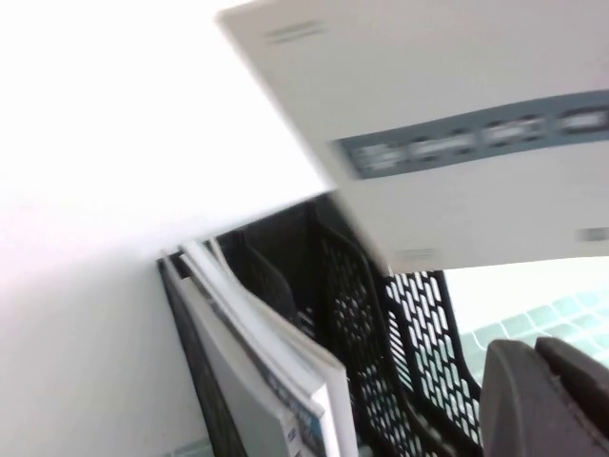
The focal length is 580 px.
Operator: Quick one: depth of the holder located at (380, 325)?
Robot: 57.2cm, roughly.
Operator: For this photo, is the spot at (316, 203) or the spot at (145, 49) closer to the camera?
Robot: That's the spot at (145, 49).
Operator: depth from camera for the spot at (219, 224)
Robot: The spot at (219, 224) sits about 56.5cm away.
Operator: which one closer to camera, the spot at (6, 109) or the spot at (555, 415)?
Robot: I'd say the spot at (555, 415).
